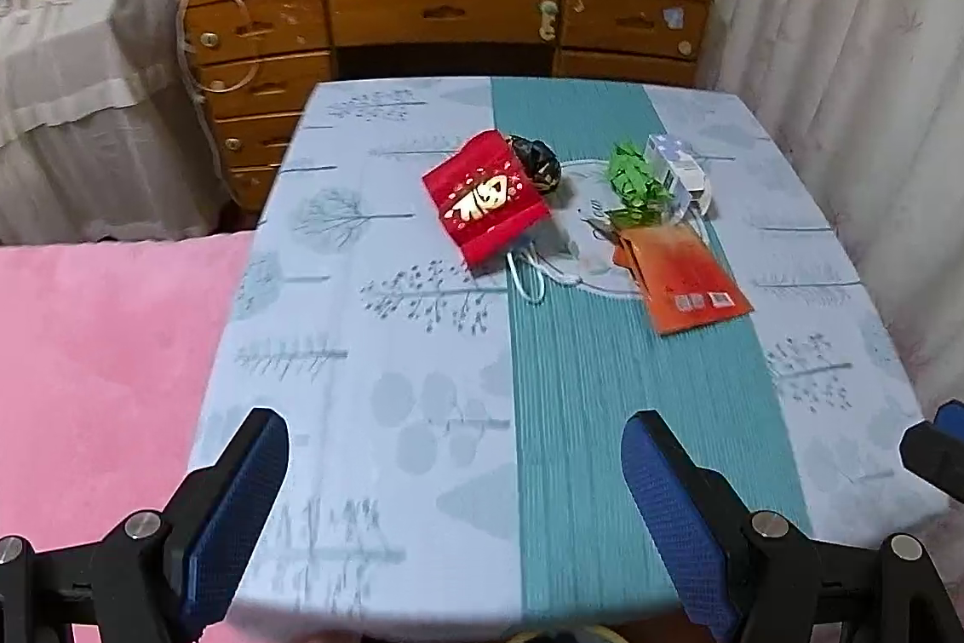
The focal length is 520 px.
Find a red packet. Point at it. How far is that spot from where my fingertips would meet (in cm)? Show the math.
Where the fingertips would meet: at (446, 420), depth ≈ 13.1 cm
Red packet: at (484, 199), depth ≈ 48.9 cm
Ahead = object depth - fingertip depth = 48.9 - 13.1 = 35.8 cm
Right of the fingertips ≈ 3.5 cm
Down from the fingertips ≈ -11.4 cm
Distance = sqrt(ahead^2 + right^2 + down^2) = sqrt(35.8^2 + 3.5^2 + (-11.4)^2) = 37.7 cm
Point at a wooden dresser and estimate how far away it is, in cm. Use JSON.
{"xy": [599, 11], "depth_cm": 100.2}
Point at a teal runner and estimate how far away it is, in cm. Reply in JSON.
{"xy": [589, 361], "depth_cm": 41.9}
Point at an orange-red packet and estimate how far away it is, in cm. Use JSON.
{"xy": [684, 284], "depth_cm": 45.2}
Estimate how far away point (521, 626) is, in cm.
30.7
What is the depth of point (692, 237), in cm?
50.5
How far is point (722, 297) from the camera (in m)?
0.452
